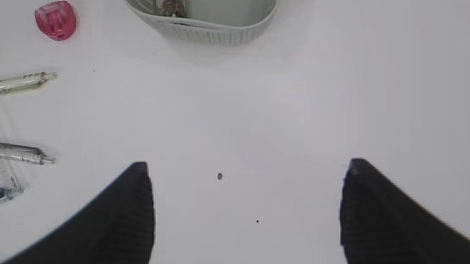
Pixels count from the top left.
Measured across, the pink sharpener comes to 3.8cm.
